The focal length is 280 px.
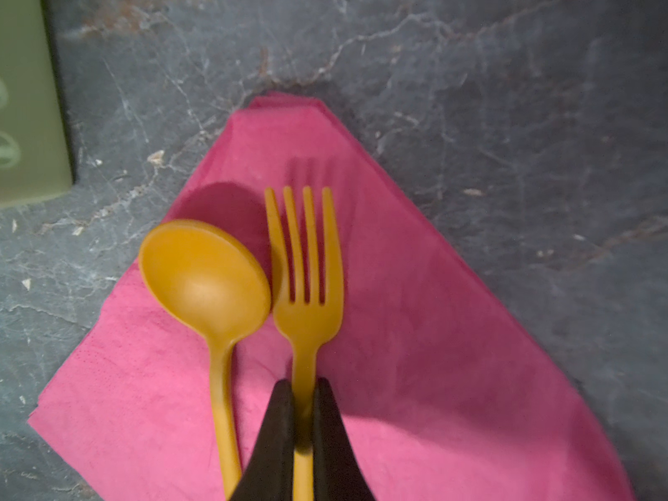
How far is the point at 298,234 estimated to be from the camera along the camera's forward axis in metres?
0.08

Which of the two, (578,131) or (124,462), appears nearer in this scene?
(578,131)

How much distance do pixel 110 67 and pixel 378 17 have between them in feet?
0.27

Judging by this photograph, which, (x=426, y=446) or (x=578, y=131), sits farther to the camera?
(x=426, y=446)

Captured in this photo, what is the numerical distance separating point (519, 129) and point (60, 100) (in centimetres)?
14.1

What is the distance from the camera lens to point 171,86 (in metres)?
0.08

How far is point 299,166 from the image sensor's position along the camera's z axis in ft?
0.25

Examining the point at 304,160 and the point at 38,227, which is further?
the point at 38,227

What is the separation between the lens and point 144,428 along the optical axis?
11.8cm

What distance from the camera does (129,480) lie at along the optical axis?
12.9 centimetres

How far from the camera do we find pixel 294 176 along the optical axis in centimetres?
7.8

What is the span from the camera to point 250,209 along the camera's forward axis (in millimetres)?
82

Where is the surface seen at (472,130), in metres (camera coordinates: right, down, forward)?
(0.035, -0.029, 0.075)

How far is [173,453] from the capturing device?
0.390 feet

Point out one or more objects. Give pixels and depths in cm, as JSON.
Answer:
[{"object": "orange fork", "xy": [307, 278], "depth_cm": 8.5}, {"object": "orange spoon", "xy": [205, 278], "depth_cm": 8.1}, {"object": "magenta paper napkin", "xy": [430, 347], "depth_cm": 8.9}]

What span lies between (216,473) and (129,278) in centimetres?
8.7

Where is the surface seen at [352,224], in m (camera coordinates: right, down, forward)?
(0.005, -0.007, 0.081)

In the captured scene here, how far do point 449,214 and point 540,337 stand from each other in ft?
0.14
